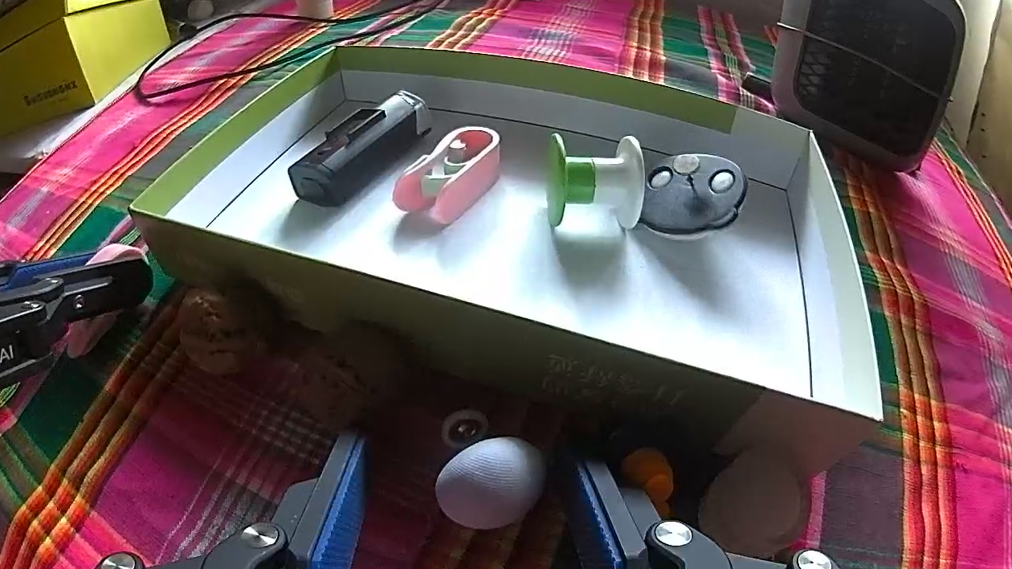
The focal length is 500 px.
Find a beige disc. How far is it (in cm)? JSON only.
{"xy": [753, 501], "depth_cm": 9.6}
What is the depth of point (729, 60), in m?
0.303
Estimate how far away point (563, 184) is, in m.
0.157
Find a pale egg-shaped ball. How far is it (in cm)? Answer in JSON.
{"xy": [492, 480], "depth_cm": 10.1}
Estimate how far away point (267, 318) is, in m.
0.141
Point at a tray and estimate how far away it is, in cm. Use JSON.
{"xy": [464, 332], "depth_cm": 11.9}
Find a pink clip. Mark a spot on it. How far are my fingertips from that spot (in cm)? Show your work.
Where the fingertips would meet: at (463, 452), depth ≈ 12.9 cm
Pink clip: at (448, 175), depth ≈ 18.6 cm
Ahead = object depth - fingertip depth = 18.6 - 12.9 = 5.7 cm
Right of the fingertips ≈ -0.5 cm
Down from the fingertips ≈ -9.1 cm
Total distance = sqrt(ahead^2 + right^2 + down^2) = sqrt(5.7^2 + (-0.5)^2 + (-9.1)^2) = 10.7 cm
